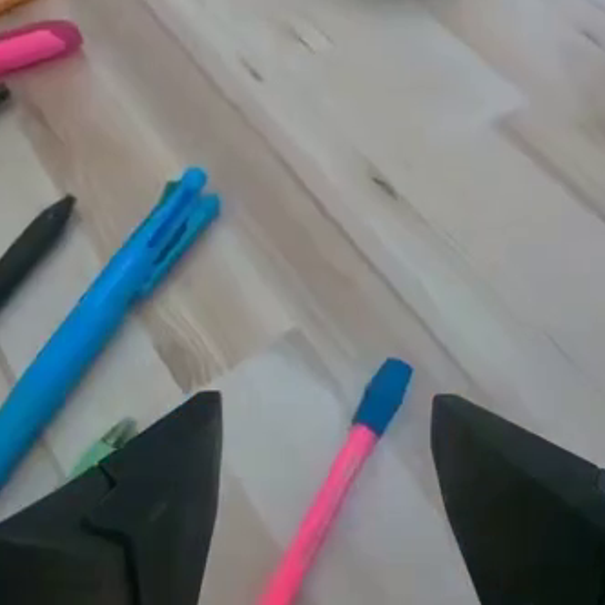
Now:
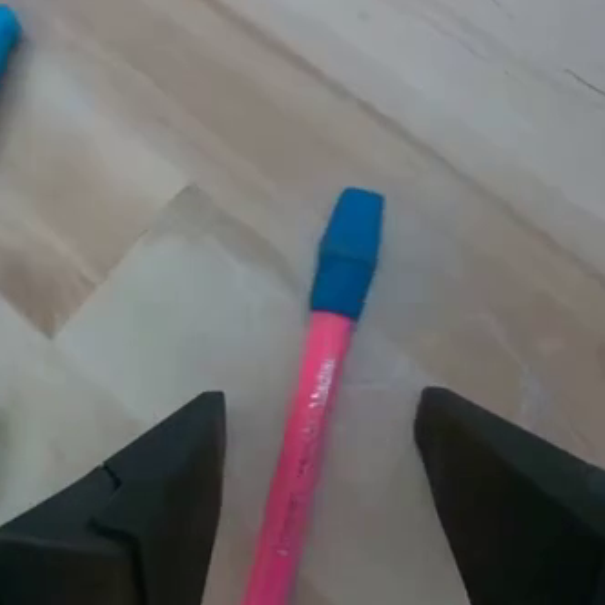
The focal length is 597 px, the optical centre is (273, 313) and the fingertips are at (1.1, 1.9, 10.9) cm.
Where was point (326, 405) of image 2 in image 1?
[348, 485]
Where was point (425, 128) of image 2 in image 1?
[444, 336]
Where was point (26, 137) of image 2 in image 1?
[203, 269]
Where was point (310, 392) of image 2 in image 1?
[340, 474]
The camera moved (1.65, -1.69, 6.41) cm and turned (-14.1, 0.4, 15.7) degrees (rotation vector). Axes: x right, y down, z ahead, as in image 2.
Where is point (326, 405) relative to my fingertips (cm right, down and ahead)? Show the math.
Same point in image 1: (348, 485)
Lens distortion: small
Corrected for the turn = (348, 485) rotated by (14.1, -0.4, -15.7) degrees = (364, 310)
Parallax in y = 310 - 405 = -95 px
Pixels from centre = 310 - 313 = -3 px
Depth = (focal length · move down - pixels from centre · move ahead) / parallax = (597 · (-1.69) - (-3) · 6.41) / (-95) = (-1008.93 - (-19.23)) / (-95) = -989.7 / (-95) = 10.4 cm
Right of the camera = (x - centre x) · depth / focal length = (326 - 273) · 10.4 / 597 = 0.9 cm
Down from the camera = (y - centre y) · depth / focal length = (405 - 313) · 10.4 / 597 = 1.6 cm
From the fingertips = (right, down, depth) - fingertips = (0.9, 1.6, 10.4) - (1.1, 1.9, 10.9) = (-0.2, -0.3, -0.5) cm
Would closing now pinch that exact spot? yes
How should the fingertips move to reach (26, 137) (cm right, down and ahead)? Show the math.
Same point in image 1: (203, 269)
Lens distortion: small
Corrected for the turn = (203, 269) rotated by (14.1, -0.4, -15.7) degrees = (165, 140)
Parallax in x = 165 - 26 = 139 px
Pixels from centre = 165 - 273 = -108 px
Depth = (focal length · move right - pixels from centre · move ahead) / parallax = (597 · 1.65 - (-108) · 6.41) / 139 = (985.05 - (-692.28)) / 139 = 1677.33 / 139 = 12.1 cm
Right of the camera = (x - centre x) · depth / focal length = (26 - 273) · 12.1 / 597 = -5.0 cm
Down from the camera = (y - centre y) · depth / focal length = (137 - 313) · 12.1 / 597 = -3.6 cm
From the fingertips = (right, down, depth) - fingertips = (-5.0, -3.6, 12.1) - (1.1, 1.9, 10.9) = (-6.1, -5.5, 1.2) cm
Would closing now pinch that exact spot? no
